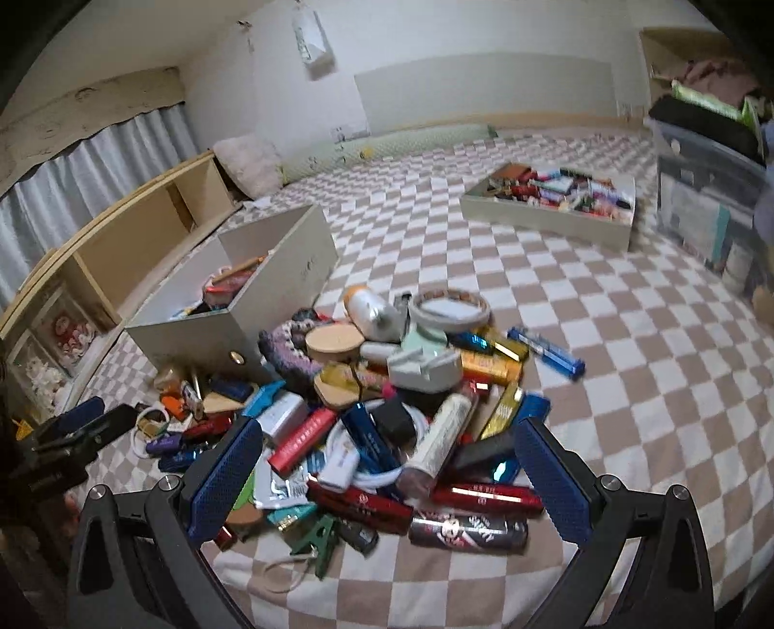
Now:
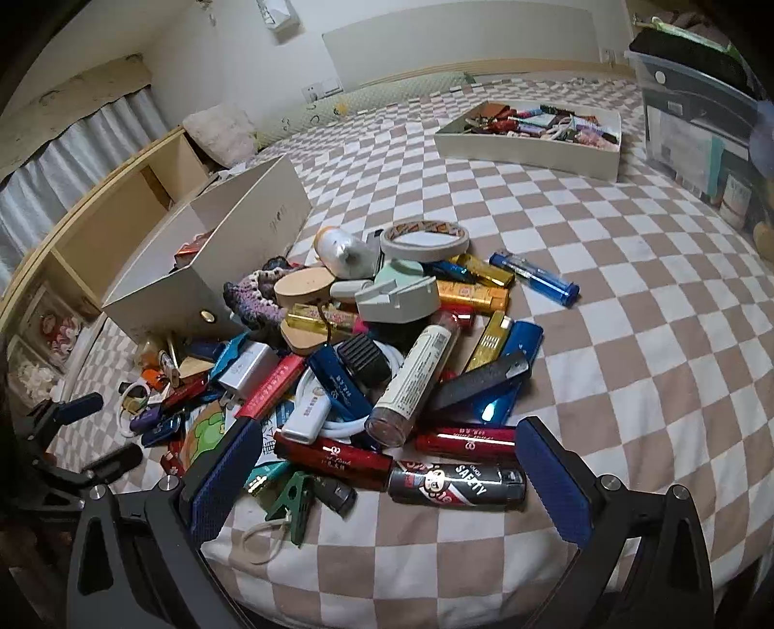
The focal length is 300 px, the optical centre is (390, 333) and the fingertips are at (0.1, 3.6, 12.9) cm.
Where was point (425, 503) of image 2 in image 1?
[440, 547]
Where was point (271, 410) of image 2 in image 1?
[302, 457]
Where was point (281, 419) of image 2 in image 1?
[312, 466]
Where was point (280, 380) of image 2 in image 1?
[312, 431]
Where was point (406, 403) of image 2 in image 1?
[432, 464]
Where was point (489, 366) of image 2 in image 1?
[502, 433]
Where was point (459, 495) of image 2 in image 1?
[471, 541]
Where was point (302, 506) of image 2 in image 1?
[328, 544]
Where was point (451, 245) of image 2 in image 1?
[475, 319]
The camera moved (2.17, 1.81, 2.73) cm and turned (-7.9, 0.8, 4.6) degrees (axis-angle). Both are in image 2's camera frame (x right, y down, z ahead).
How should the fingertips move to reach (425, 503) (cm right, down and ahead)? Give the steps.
In image 1: (440, 547)
Lens distortion: too large to triangulate
Depth by eye ~ 15.8 cm
Right of the camera ~ 2.1 cm
Down from the camera ~ 10.3 cm
Offset = (right, down, depth) - fingertips = (2.1, 10.3, 15.8) - (0.1, 3.6, 12.9) = (2.0, 6.7, 2.9) cm
Between the fingers? no
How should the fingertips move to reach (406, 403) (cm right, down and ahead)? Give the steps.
In image 1: (432, 464)
Lens distortion: too large to triangulate
Depth by eye ~ 16.1 cm
Right of the camera = (x - centre x) * depth / focal length = (406 - 390) * 16.1 / 300 = 0.9 cm
Down from the camera = (y - centre y) * depth / focal length = (403 - 333) * 16.1 / 300 = 3.8 cm
Offset = (right, down, depth) - fingertips = (0.9, 3.8, 16.1) - (0.1, 3.6, 12.9) = (0.8, 0.2, 3.2) cm
Between the fingers? no
